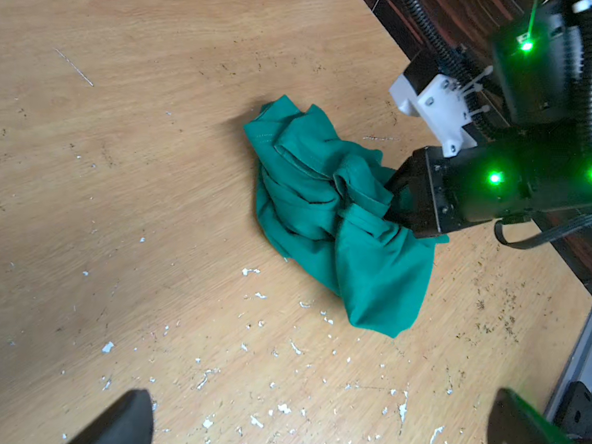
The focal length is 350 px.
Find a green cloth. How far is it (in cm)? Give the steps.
Location: (322, 201)
Edges: (250, 122), (424, 295)
Size in pixels = sqrt((424 - 250)**2 + (295 - 122)**2) = 245 px
True size ~ 22.8 cm
Distance = focal length * true size / size in pixels = 350 * 22.8 / 245 = 32.6 cm
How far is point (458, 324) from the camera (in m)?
0.409
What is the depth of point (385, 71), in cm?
57.3
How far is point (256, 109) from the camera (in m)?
0.421
